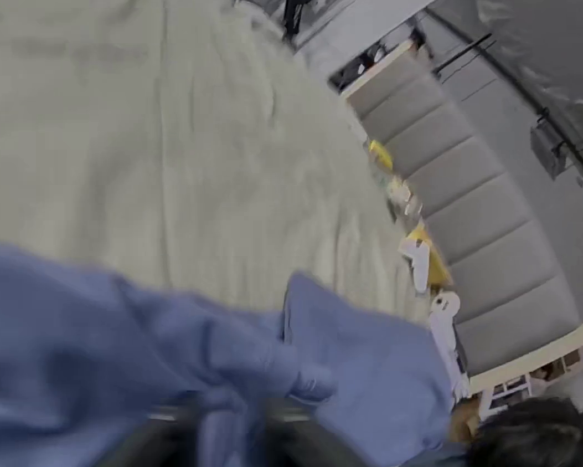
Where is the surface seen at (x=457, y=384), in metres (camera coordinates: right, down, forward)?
(0.402, 0.335, 0.623)

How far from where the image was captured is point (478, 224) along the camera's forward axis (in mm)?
821

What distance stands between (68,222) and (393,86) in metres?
1.241

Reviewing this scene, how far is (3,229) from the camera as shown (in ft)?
0.297

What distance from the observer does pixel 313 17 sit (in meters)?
3.292

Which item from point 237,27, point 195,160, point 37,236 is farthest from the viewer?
point 237,27

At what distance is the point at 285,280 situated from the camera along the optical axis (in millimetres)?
242

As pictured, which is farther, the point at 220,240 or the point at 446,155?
the point at 446,155

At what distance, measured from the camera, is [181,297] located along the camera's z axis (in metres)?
0.143

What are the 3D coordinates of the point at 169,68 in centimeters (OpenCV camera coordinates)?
(-10.9, -16.1, 26.1)

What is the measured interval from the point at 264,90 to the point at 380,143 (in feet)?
2.431

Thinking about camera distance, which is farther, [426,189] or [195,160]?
[426,189]

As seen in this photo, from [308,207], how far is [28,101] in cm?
28.2

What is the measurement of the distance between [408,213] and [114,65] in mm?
735

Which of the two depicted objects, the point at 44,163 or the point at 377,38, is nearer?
the point at 44,163

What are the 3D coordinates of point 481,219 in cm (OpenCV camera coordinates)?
(55.0, -4.8, 81.8)

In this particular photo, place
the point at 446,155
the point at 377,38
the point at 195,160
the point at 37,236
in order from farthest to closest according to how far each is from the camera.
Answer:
the point at 377,38, the point at 446,155, the point at 195,160, the point at 37,236

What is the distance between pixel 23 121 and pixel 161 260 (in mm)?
109

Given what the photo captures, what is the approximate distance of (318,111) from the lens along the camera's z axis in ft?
2.258

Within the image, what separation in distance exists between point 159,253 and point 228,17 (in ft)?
2.129

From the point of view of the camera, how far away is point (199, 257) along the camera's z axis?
0.588 feet

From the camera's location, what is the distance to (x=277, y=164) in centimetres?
33.9

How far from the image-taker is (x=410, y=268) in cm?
64.2
